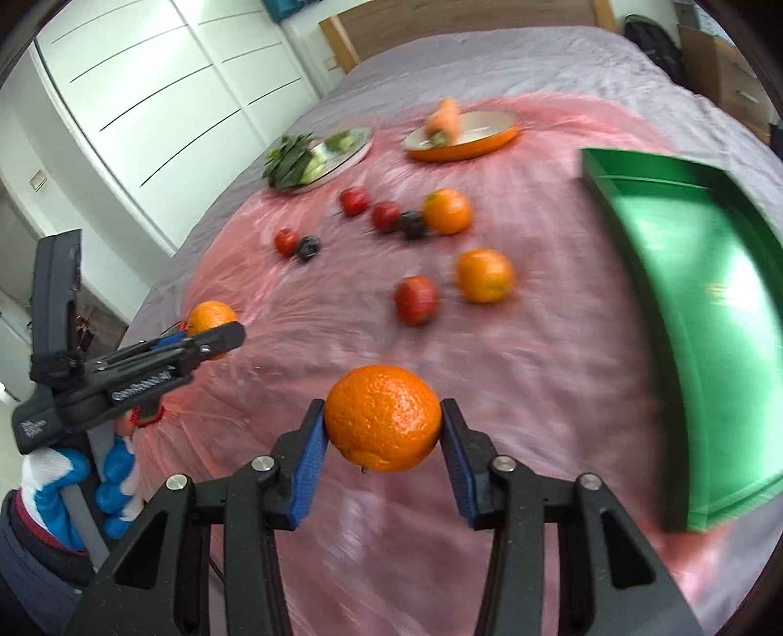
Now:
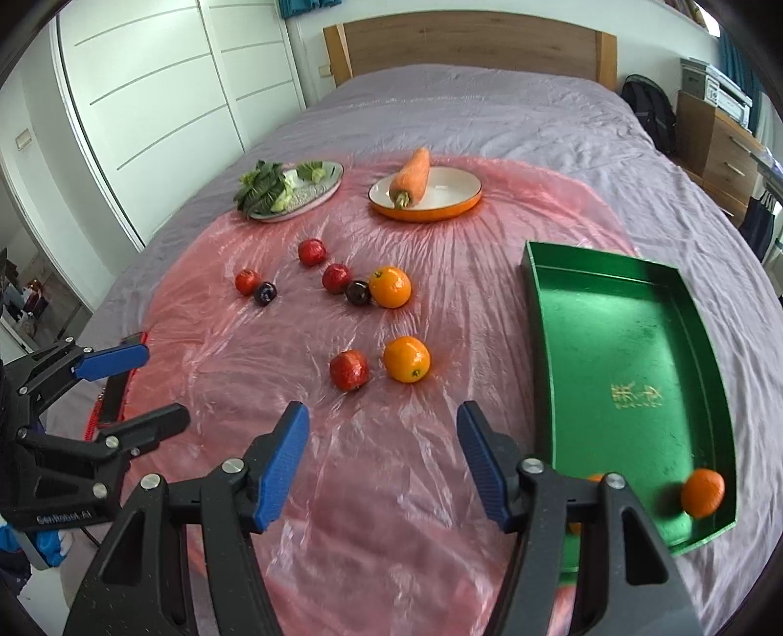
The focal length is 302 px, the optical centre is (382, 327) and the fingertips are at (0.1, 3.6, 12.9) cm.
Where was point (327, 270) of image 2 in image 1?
[373, 211]
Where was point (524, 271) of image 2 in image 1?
[585, 182]
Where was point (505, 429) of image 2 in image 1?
[615, 337]
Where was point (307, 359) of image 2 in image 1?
[363, 301]
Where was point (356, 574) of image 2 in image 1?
[446, 559]
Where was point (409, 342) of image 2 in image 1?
[484, 253]
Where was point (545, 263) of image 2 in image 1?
[605, 172]
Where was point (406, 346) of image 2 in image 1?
[482, 258]
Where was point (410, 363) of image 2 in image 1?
[490, 276]
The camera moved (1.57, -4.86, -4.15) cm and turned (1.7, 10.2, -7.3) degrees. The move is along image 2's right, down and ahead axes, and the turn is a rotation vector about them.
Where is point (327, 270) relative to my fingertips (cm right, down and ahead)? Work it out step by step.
In image 1: (373, 211)
Lens distortion: too large to triangulate
Depth by eye ≈ 31.9 cm
Right of the camera ≈ -6.0 cm
Down from the camera ≈ -6.2 cm
From the fingertips = (right, down, depth) − fingertips = (-6.0, -6.2, 31.9) − (0.1, 3.6, 12.9) = (-6.1, -9.8, 19.0) cm
Between the fingers? no
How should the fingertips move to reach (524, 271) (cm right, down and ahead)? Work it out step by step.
In image 1: (585, 182)
Lens distortion: too large to triangulate
Depth by eye ≈ 27.7 cm
Right of the camera ≈ 14.4 cm
Down from the camera ≈ -5.7 cm
From the fingertips = (right, down, depth) − fingertips = (14.4, -5.7, 27.7) − (0.1, 3.6, 12.9) = (14.3, -9.3, 14.8) cm
Between the fingers? no
